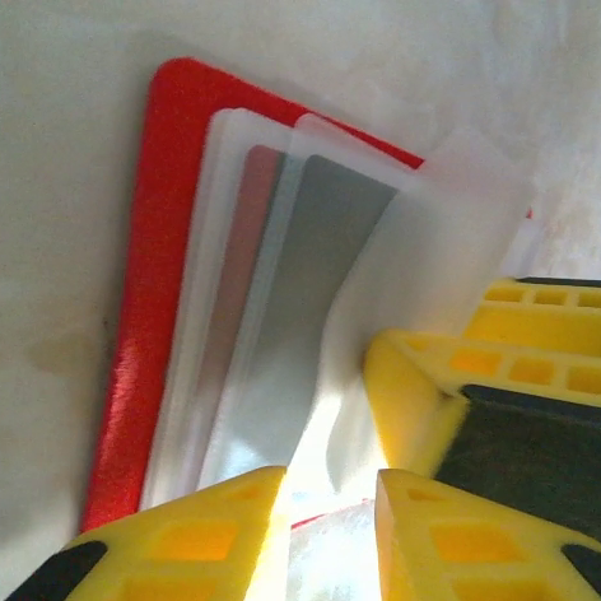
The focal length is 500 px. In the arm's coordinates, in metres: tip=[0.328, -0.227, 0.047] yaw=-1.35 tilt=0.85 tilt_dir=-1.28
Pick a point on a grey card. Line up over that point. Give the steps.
Grey card: pixel (312, 293)
Where the gripper would land: (245, 435)
Error right in the image ~ 0.020 m
Error up in the image ~ 0.028 m
Image right, in the arm's axes = (cos(yaw), sin(yaw)) = (cos(-1.35), sin(-1.35)) = (0.219, -0.976)
Image up, in the arm's axes = (-sin(yaw), cos(yaw)) = (0.976, 0.219)
Move = error right * image right + error up * image up = 0.020 * (0.219, -0.976) + 0.028 * (0.976, 0.219) = (0.032, -0.013) m
Goal = tip + move = (0.328, -0.227) + (0.032, -0.013) = (0.360, -0.240) m
Length of the move = sqrt(0.032**2 + (-0.013)**2) = 0.035 m
Lined up before moving (within 0.02 m)? 0.035 >= 0.02, so no
